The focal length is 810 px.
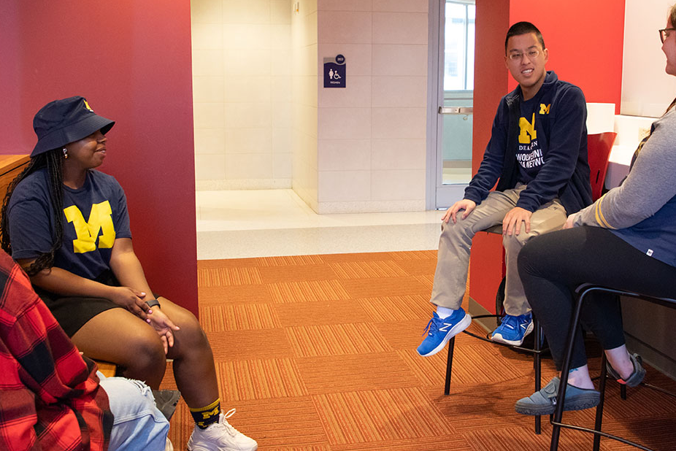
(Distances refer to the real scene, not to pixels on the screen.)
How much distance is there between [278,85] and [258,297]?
5119 millimetres

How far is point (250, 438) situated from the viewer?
290cm

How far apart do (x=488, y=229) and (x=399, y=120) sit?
197 inches

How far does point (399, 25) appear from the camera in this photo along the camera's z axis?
7847mm

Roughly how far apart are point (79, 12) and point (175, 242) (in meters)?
1.13

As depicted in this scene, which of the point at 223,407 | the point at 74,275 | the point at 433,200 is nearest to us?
the point at 74,275

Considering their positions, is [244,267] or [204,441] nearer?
[204,441]

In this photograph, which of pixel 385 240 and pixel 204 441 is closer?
pixel 204 441

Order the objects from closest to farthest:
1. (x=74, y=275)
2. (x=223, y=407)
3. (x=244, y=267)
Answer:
1. (x=74, y=275)
2. (x=223, y=407)
3. (x=244, y=267)

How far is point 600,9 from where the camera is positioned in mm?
4043

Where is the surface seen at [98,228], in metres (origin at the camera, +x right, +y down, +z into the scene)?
(-0.80, 0.01, 2.71)

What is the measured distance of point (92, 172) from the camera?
9.12 feet

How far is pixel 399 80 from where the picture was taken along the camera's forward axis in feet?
26.1

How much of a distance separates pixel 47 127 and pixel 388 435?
5.34 feet

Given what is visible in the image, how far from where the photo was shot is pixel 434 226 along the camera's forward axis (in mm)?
7387

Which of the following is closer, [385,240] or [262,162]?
[385,240]

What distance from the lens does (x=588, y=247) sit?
2371mm

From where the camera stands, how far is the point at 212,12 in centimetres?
932

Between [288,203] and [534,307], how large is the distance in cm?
648

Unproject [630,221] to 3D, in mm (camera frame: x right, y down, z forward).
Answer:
(836, -12, 2283)

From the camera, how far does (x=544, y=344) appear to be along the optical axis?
373cm

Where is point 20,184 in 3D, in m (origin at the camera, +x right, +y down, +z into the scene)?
(-1.01, -0.13, 2.60)

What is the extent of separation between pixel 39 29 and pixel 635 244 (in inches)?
107
